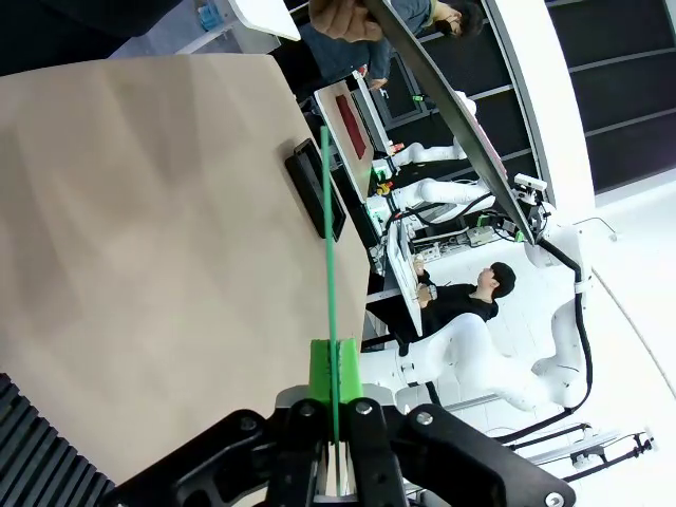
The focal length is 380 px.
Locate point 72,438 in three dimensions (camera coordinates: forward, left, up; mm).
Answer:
(175, 161, -109)

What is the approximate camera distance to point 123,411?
0.724ft

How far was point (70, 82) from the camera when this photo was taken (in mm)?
241

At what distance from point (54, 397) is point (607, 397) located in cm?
356.0

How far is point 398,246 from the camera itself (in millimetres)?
2341

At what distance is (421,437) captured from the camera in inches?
3.66

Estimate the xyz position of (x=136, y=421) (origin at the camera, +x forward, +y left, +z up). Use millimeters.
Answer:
(228, 141, -115)

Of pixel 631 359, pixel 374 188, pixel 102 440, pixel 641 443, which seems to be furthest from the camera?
pixel 631 359

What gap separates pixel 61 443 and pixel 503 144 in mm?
5073

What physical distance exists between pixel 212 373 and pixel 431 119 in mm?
4576

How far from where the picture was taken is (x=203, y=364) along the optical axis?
31.9cm

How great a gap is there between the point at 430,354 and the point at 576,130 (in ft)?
14.68

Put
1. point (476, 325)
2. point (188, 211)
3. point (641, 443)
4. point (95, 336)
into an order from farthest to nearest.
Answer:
point (476, 325) > point (641, 443) > point (188, 211) > point (95, 336)

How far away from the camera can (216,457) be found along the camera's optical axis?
0.09 metres

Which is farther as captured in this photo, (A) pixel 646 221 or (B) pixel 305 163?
(A) pixel 646 221

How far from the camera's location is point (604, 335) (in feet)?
9.74

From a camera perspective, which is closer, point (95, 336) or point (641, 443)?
point (95, 336)

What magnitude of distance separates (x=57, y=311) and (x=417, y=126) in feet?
15.35

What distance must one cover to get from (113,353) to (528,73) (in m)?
4.76

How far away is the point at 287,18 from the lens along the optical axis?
1061 mm

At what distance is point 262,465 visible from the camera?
9.6 cm

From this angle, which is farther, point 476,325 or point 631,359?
point 631,359

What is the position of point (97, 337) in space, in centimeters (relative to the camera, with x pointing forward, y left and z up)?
(22.3, 16.3, -5.3)
